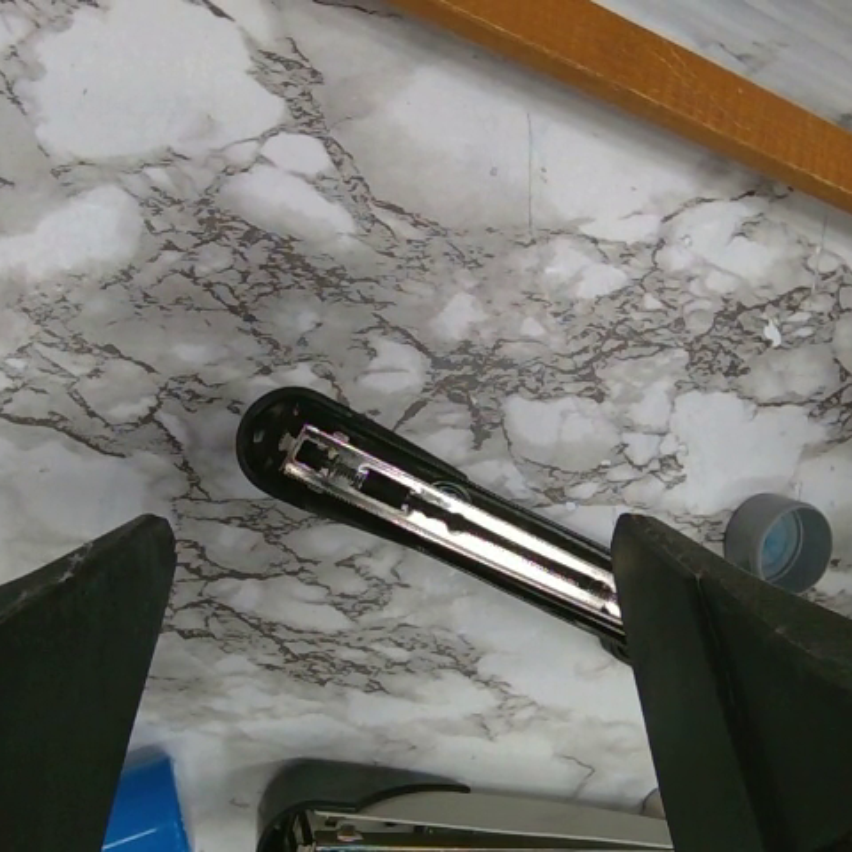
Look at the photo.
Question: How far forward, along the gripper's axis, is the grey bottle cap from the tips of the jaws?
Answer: roughly 56 mm

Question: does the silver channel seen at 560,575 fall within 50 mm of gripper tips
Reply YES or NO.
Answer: NO

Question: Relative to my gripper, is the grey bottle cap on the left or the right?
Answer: right

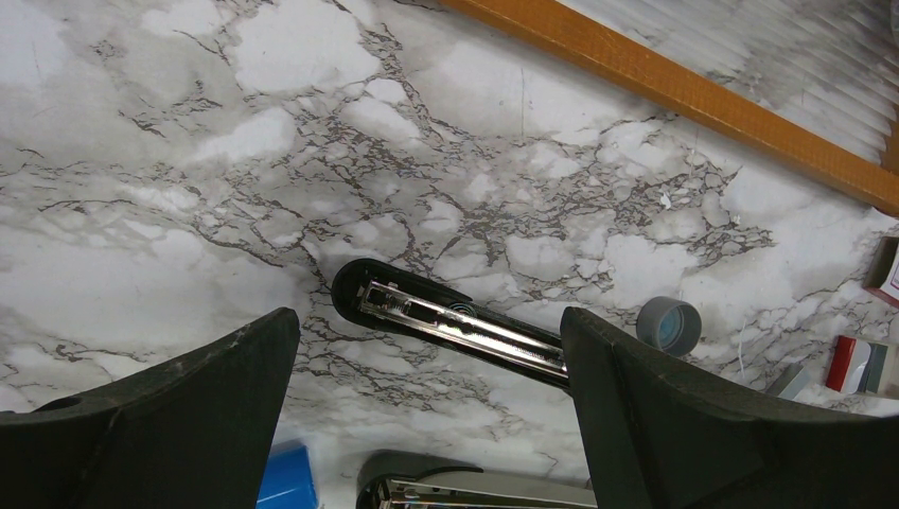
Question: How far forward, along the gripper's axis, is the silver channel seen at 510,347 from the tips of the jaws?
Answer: roughly 22 mm

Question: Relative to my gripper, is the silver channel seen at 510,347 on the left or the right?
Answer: right

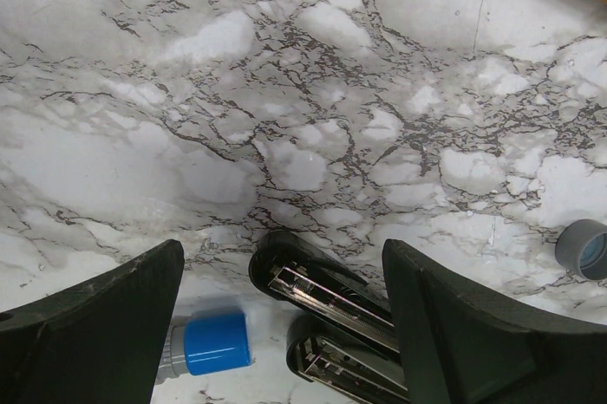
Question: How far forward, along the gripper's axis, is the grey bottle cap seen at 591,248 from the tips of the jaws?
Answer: roughly 38 mm

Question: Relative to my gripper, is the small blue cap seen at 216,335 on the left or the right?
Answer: left

